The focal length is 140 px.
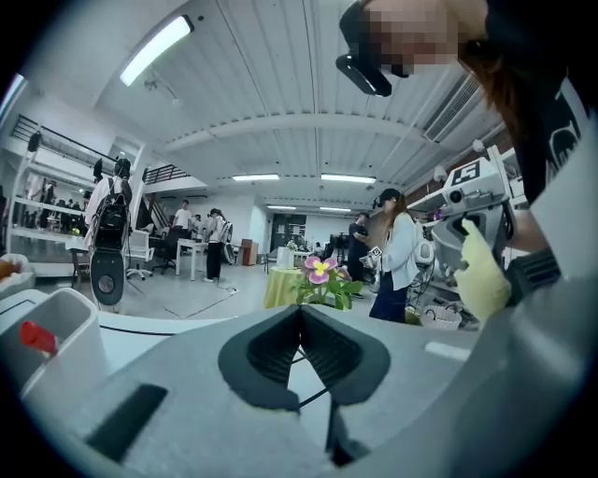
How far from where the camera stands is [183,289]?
6.351 feet

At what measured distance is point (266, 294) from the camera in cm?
147.9

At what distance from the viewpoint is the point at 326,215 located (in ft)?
15.579

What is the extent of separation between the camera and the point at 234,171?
367.8cm

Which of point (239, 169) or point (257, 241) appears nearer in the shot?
point (239, 169)

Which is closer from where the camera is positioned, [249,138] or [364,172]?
[249,138]

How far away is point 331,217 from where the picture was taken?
4.738 metres

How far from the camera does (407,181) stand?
3.196 m

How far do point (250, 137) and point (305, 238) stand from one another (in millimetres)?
3313

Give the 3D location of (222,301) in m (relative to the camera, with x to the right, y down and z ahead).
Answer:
(-1.189, 1.026, 1.920)

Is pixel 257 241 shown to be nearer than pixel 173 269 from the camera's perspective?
No

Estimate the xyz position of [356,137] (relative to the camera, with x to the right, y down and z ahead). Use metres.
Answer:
(1.025, -1.761, 2.142)

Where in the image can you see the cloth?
(482, 276)

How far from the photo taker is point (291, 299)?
54.52 inches

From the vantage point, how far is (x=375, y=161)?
2736 mm

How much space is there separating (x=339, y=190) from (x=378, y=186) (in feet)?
4.018

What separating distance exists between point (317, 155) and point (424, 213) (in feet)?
8.832

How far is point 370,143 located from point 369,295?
3.170m
